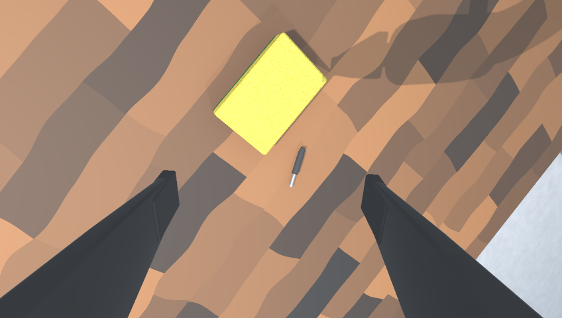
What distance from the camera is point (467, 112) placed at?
0.45 m

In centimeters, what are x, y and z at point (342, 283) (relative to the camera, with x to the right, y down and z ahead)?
(9.4, 19.1, 46.1)

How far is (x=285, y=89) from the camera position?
0.32 metres

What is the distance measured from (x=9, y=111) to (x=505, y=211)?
28.44 inches

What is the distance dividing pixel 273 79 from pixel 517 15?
39.2 centimetres

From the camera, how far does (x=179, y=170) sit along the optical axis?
0.34 m

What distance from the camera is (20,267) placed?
1.011ft

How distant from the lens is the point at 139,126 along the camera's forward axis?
310 millimetres

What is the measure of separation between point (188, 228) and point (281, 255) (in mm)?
132

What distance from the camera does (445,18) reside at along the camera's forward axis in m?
0.40

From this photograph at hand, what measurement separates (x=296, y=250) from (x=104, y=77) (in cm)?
30.8

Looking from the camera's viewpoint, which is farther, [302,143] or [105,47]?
[302,143]

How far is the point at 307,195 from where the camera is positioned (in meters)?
0.40

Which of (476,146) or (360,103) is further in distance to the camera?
(476,146)

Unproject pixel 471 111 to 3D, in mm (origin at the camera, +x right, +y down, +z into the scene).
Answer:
(289, -72, 456)

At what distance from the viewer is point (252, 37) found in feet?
1.06

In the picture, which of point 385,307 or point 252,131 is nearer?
point 252,131

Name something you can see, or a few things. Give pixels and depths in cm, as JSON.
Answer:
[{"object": "plug", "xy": [297, 165], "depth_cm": 37.3}, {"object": "sponge", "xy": [270, 93], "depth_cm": 31.9}]
